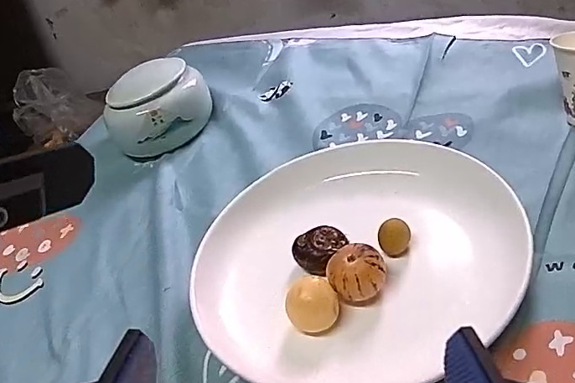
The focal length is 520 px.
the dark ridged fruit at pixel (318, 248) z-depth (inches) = 15.3
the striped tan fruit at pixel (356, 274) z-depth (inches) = 13.7
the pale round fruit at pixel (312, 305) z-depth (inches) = 13.5
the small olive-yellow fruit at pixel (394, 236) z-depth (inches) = 15.1
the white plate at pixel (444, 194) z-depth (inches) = 16.4
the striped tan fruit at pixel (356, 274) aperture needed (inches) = 1.6
